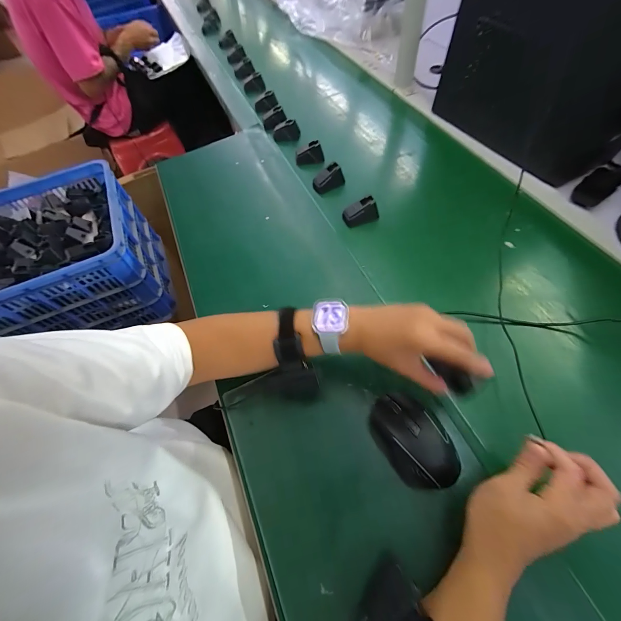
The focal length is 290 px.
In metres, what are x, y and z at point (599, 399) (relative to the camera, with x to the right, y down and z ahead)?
(0.436, 0.135, 0.439)

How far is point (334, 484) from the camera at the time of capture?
51.5cm

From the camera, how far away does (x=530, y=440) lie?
0.30m

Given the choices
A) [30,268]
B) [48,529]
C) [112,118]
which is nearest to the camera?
[48,529]

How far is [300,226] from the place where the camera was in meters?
0.67

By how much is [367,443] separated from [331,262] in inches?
15.39

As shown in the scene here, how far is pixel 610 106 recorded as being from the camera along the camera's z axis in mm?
602

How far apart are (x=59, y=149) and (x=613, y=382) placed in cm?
247.8

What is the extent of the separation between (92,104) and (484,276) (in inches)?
61.04

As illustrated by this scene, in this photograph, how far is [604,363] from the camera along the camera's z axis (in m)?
0.44

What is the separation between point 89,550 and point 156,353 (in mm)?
167

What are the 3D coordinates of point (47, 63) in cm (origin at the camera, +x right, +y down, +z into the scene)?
(-94.6, -88.8, 104.7)

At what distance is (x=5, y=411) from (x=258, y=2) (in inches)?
77.41

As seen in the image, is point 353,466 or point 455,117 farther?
point 455,117

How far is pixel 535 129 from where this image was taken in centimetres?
71.9

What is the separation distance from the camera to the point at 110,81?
1.14 meters

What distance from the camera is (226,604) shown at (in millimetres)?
317

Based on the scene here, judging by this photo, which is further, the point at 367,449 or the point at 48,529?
the point at 367,449

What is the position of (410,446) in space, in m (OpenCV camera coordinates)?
(0.116, 0.159, 0.341)

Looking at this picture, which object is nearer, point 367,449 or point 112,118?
point 367,449

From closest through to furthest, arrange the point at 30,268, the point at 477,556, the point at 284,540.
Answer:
the point at 477,556, the point at 284,540, the point at 30,268

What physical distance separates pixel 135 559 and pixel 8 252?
2.723 ft

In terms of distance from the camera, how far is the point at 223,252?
674mm
